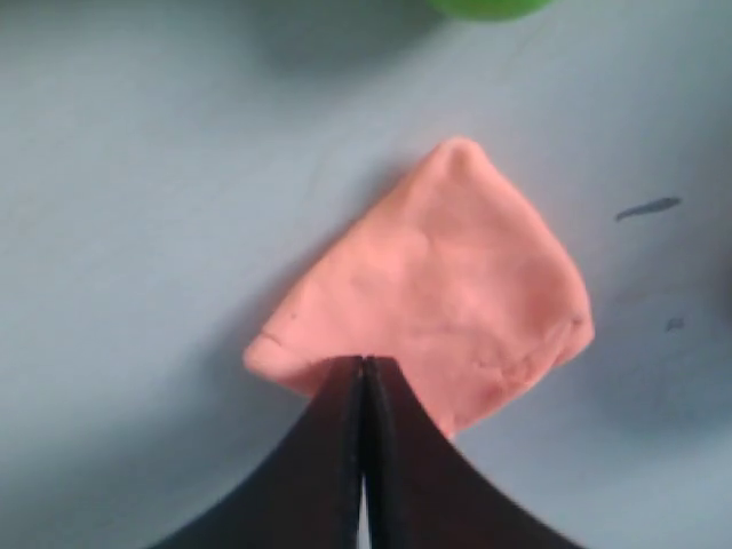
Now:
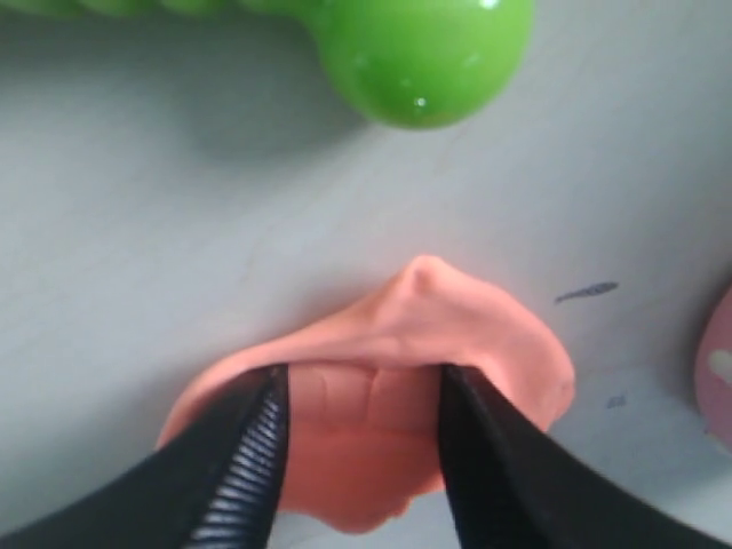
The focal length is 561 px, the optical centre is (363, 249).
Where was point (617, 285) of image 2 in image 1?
[679, 200]
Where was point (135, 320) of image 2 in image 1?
[212, 232]
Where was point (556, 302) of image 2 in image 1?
[616, 219]
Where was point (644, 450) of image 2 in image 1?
[700, 375]
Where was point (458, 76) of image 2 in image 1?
out of view
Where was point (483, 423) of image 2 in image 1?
on the gripper
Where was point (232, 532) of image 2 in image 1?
on the gripper
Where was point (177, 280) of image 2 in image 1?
[252, 193]
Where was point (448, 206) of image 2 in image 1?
[513, 118]
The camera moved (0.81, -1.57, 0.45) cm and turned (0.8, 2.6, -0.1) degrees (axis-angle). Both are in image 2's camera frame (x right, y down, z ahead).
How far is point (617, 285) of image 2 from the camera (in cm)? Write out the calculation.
Match in image 1: (679, 200)
Lens distortion: small
With the camera's turn undone = (679, 200) rotated by (-0.8, -2.6, 0.1) degrees = (646, 209)
Parallax in y = 209 - 285 = -76 px
Pixels from centre = 209 - 249 = -40 px
Depth = (focal length * move down - pixels from centre * move ahead) / parallax = (561 * (-1.57) - (-40) * 0.45) / (-76) = (-880.77 - (-18)) / (-76) = -862.77 / (-76) = 11.4 cm
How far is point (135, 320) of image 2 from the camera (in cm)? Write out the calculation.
Match in image 1: (212, 232)
Lens distortion: small
With the camera's turn undone = (212, 232) rotated by (-0.8, -2.6, 0.1) degrees = (184, 239)
Parallax in y = 239 - 320 = -81 px
Pixels from centre = 239 - 249 = -10 px
Depth = (focal length * move down - pixels from centre * move ahead) / parallax = (561 * (-1.57) - (-10) * 0.45) / (-81) = (-880.77 - (-4.5)) / (-81) = -876.27 / (-81) = 10.8 cm
